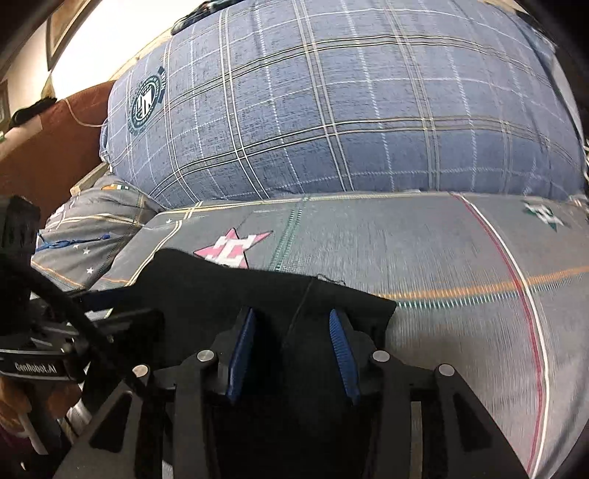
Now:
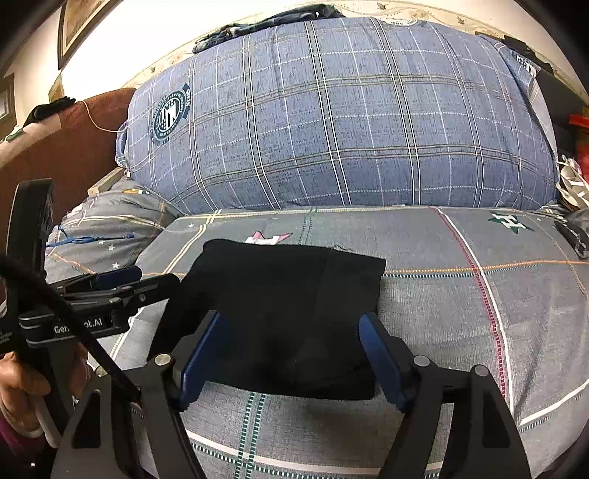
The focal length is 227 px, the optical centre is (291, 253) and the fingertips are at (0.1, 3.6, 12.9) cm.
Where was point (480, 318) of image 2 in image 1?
[524, 363]
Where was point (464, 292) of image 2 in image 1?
[506, 323]
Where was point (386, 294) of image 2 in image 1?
[399, 333]
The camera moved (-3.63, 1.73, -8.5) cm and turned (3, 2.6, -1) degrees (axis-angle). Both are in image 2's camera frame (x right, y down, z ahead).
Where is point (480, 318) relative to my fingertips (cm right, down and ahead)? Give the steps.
Same point in image 1: (524, 363)
Lens distortion: too large to triangulate
Depth ≈ 16.6 cm
Right of the camera ≈ 19.6 cm
Down from the camera ≈ 6.7 cm
From the fingertips = (right, down, depth) − fingertips = (19.6, 6.7, 16.6) − (0.1, 3.6, 12.9) = (19.5, 3.1, 3.7) cm
Would the fingertips close on that exact spot? no
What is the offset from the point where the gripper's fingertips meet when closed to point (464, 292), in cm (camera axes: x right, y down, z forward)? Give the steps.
Same point in image 1: (506, 323)
Lens distortion: too large to triangulate
Depth ≈ 19.6 cm
Right of the camera ≈ 19.3 cm
Down from the camera ≈ 4.3 cm
From the fingertips = (right, down, depth) − fingertips = (19.3, 4.3, 19.6) − (0.1, 3.6, 12.9) = (19.2, 0.7, 6.7) cm
Would the fingertips close on that exact spot? no
